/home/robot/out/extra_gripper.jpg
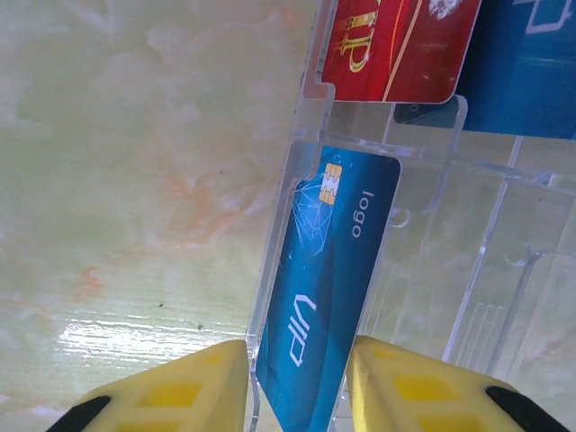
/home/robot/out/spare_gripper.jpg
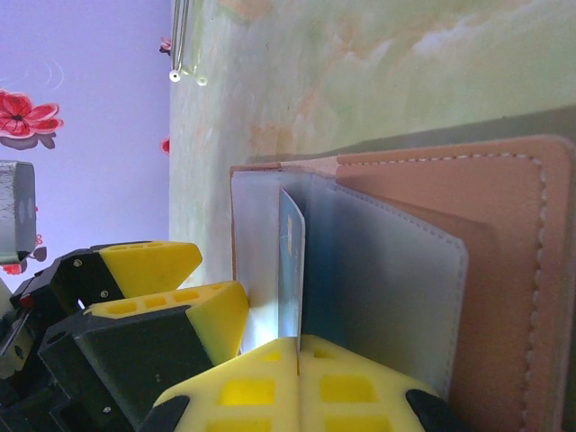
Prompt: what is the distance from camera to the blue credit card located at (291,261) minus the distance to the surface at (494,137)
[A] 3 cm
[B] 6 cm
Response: [B] 6 cm

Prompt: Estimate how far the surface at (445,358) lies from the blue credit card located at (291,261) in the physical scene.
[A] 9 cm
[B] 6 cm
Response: [B] 6 cm

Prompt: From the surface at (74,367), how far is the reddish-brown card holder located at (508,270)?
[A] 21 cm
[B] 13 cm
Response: [B] 13 cm

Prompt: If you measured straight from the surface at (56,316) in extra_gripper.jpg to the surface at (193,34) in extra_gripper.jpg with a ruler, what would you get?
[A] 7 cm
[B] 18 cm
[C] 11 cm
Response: [C] 11 cm

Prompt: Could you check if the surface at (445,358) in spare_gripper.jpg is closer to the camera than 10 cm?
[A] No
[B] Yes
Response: [B] Yes

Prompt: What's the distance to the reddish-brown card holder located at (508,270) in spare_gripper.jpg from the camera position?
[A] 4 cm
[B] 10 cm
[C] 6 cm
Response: [C] 6 cm

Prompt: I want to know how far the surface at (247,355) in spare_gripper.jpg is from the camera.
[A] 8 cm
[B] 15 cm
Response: [A] 8 cm

